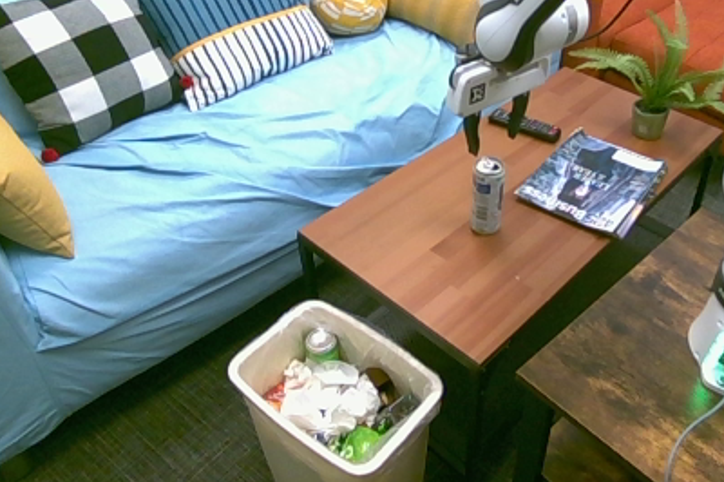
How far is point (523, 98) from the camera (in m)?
1.223
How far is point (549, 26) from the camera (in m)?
0.975
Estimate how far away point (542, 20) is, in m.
0.916
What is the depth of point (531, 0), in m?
0.907
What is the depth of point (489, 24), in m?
0.959
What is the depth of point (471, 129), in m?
1.190
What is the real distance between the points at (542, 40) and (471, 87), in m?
0.177
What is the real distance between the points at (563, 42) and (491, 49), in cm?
11.4
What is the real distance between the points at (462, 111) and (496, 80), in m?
0.078
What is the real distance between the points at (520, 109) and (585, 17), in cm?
25.4
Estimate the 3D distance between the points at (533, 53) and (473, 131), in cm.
24.9
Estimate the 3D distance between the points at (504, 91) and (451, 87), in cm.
9.8
